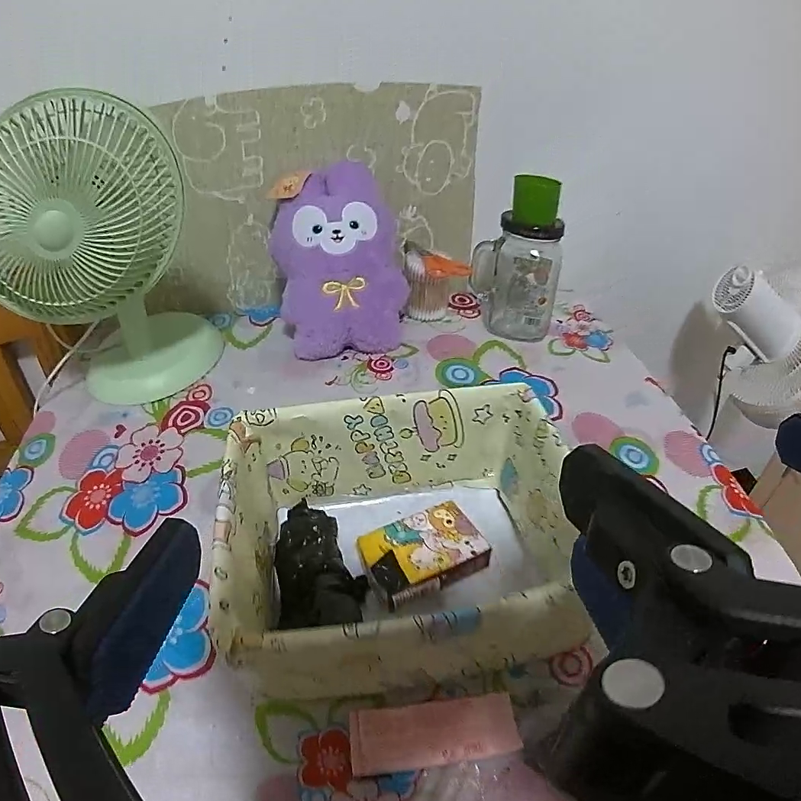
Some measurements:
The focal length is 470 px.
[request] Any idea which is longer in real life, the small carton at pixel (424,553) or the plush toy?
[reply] plush toy
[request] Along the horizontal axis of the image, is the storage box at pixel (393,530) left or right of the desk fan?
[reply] right
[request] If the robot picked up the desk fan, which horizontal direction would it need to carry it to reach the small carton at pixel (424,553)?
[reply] right
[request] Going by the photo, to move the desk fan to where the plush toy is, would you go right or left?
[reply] right
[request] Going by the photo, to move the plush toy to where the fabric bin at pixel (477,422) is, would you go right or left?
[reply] right
